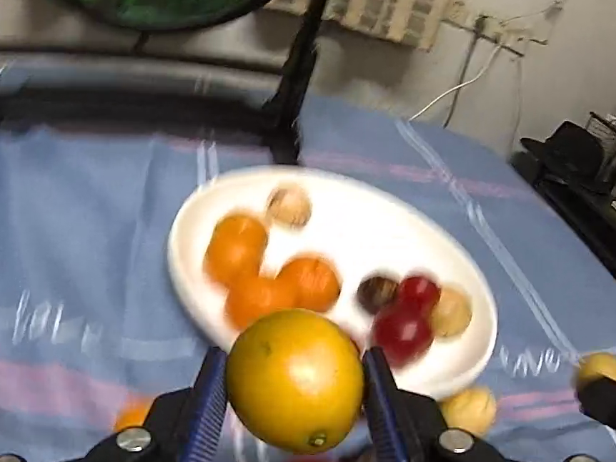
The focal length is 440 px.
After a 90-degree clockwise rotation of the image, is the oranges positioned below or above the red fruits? above
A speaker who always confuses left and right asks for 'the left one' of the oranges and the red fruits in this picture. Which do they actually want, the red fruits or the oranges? the red fruits
